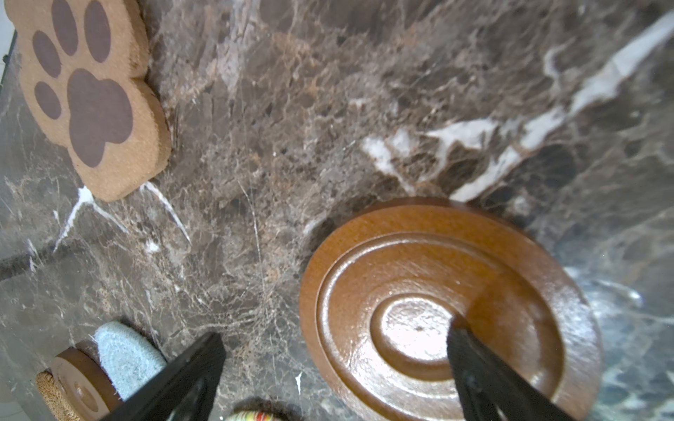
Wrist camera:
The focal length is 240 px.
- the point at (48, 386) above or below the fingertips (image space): below
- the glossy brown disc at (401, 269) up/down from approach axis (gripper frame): 3 centimetres up
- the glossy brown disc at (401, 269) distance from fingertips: 4 centimetres
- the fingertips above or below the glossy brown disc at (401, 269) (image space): below
